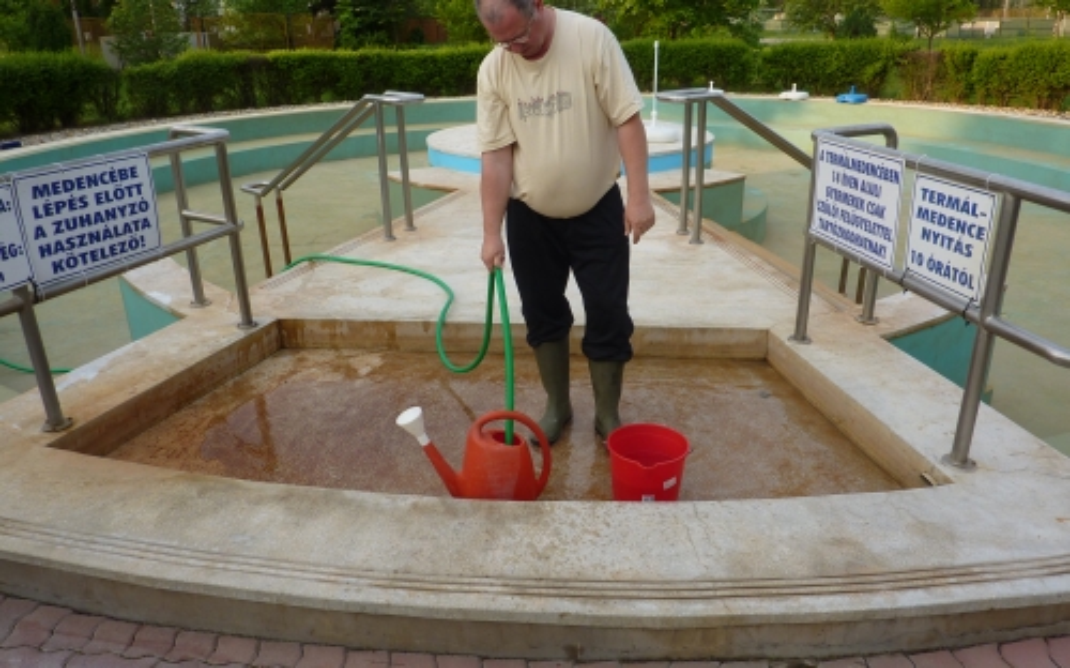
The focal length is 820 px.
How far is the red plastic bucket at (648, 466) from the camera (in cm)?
246.9
